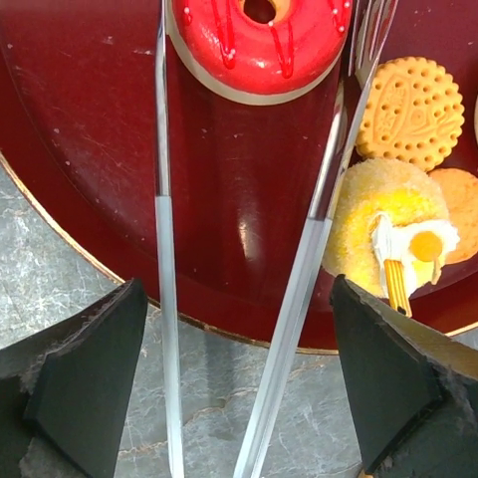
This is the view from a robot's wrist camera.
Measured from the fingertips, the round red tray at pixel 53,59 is 0.114 metres away.
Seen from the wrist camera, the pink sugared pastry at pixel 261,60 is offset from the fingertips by 0.008 metres to the right.
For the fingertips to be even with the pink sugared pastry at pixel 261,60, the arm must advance 0.054 metres.
